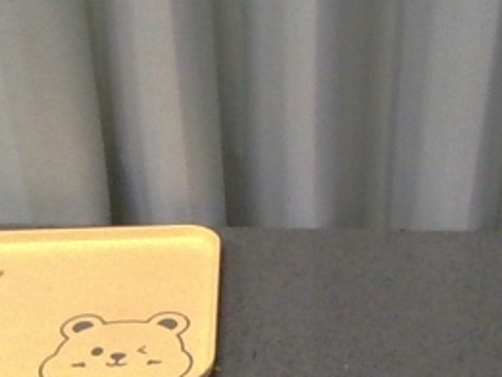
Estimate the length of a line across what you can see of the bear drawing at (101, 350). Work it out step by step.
Real span: about 9.5 cm
Edges: (54, 352), (185, 349)
Span in pixels = sqrt((185 - 54)^2 + (352 - 349)^2) = 131 px
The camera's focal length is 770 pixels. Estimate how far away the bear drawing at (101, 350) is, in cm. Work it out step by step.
Depth = focal length * real span / span in pixels = 770 * 9.5 / 131 = 55.8 cm
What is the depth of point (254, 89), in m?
0.687
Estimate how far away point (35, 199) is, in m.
0.712
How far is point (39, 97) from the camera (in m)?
0.665
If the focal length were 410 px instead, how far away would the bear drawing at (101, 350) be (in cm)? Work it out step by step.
Depth = focal length * real span / span in pixels = 410 * 9.5 / 131 = 29.7 cm
